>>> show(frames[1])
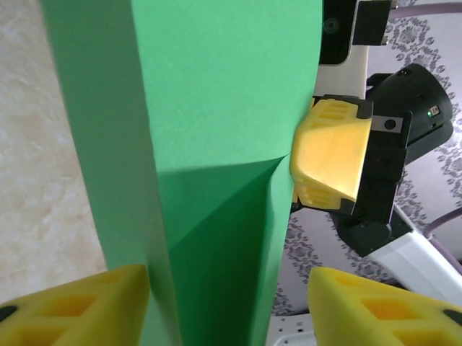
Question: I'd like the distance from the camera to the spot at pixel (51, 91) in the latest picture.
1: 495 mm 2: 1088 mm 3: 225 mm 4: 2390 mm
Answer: 1

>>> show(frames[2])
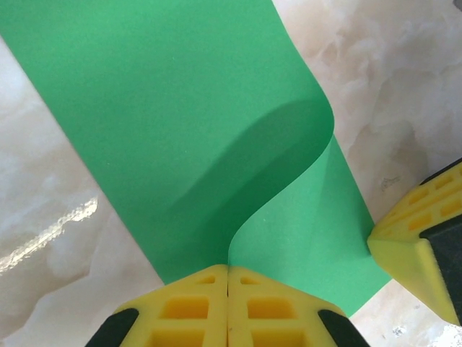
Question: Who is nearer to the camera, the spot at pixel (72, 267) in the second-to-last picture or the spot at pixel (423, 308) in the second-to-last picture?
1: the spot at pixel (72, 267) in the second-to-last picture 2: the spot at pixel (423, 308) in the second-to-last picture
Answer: 2

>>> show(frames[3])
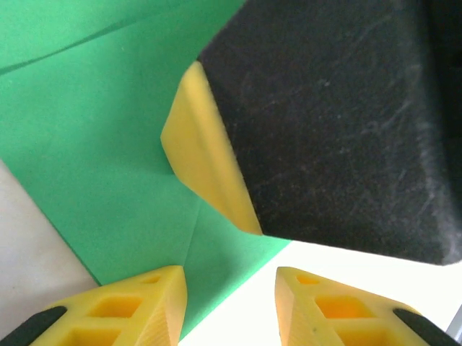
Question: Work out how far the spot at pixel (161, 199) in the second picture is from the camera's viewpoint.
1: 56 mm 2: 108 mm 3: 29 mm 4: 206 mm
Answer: 2

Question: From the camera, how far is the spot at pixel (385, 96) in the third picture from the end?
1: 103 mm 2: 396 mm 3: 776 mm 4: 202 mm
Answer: 4

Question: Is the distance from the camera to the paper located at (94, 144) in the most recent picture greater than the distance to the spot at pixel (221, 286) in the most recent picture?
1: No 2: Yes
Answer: 1

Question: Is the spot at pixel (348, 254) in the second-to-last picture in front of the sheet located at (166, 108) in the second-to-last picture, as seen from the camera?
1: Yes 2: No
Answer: 2

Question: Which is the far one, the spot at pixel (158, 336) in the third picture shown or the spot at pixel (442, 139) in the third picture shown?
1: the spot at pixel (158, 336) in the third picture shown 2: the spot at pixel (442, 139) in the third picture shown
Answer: 1

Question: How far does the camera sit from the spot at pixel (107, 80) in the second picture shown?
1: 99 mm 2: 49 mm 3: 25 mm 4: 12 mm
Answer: 1

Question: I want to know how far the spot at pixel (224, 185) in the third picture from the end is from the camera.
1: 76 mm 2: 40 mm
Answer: 1

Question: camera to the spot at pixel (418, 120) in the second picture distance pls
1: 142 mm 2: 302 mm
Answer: 1

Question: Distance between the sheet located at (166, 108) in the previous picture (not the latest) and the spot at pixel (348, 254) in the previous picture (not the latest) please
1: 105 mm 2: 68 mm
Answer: 1

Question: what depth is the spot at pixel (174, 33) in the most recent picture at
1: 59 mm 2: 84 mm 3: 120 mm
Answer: 2

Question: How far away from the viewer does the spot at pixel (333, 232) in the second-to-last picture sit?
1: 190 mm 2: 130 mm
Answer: 2

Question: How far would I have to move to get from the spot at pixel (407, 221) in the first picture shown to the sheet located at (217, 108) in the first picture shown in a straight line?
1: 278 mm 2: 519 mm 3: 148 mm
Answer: 1

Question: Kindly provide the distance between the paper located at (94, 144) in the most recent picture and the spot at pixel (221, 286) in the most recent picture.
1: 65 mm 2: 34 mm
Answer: 1

